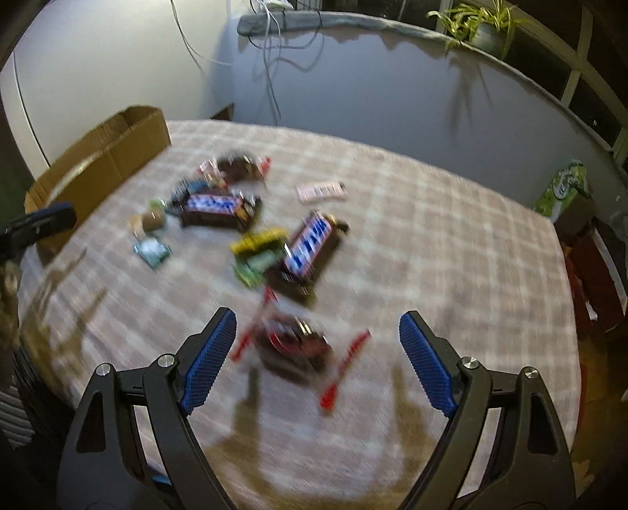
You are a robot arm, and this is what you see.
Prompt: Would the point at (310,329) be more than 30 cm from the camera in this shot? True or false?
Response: False

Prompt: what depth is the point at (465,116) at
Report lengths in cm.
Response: Somewhere near 51.3 cm.

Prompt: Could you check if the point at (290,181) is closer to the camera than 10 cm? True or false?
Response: False

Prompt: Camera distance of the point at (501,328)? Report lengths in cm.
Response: I'd say 16.3 cm.

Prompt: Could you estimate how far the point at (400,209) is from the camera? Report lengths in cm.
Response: I'd say 23.9 cm.

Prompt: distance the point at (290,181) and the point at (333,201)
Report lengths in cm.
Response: Around 5.4 cm, point to point.

